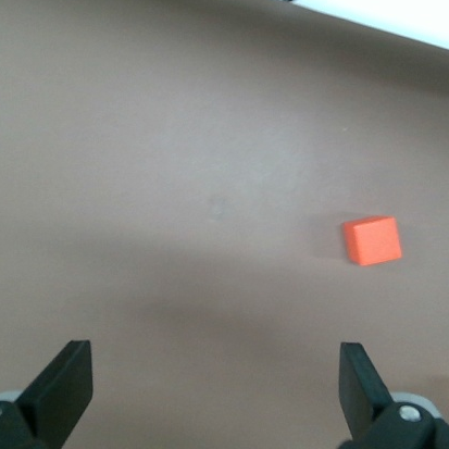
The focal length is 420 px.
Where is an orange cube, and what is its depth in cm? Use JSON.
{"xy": [372, 237], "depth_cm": 49.8}
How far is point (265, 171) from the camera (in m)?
0.542
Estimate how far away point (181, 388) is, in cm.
53.2
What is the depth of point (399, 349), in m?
0.548
